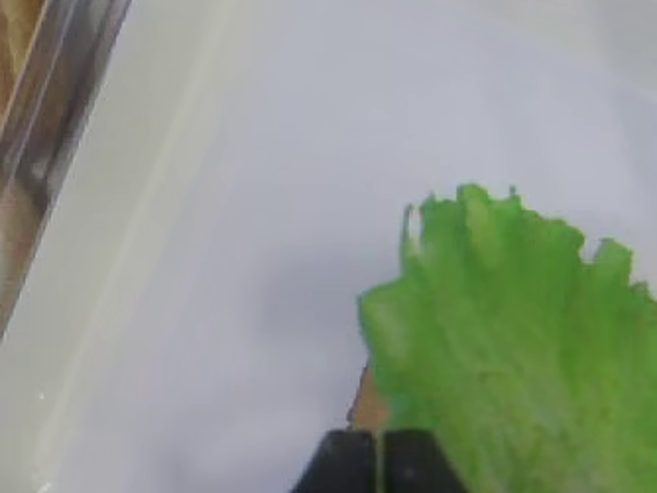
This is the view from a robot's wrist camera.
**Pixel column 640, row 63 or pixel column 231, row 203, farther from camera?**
pixel column 231, row 203

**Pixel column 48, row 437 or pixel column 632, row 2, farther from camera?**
pixel column 48, row 437

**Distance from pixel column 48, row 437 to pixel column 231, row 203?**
11.0 cm

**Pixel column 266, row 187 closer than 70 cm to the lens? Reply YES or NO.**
YES

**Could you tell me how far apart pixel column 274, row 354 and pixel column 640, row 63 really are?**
13.0 cm

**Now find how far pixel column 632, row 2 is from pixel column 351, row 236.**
9.6 cm

